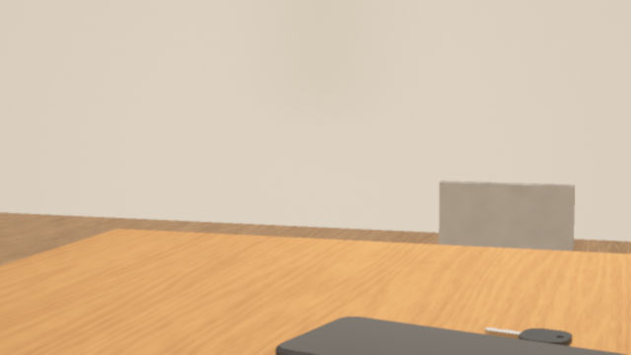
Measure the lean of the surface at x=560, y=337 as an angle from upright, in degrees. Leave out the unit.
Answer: 88
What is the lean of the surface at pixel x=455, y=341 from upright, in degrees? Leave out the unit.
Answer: 90
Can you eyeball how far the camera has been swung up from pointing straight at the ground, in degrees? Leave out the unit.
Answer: 84
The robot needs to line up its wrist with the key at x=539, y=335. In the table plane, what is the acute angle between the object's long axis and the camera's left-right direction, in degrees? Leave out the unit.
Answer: 29
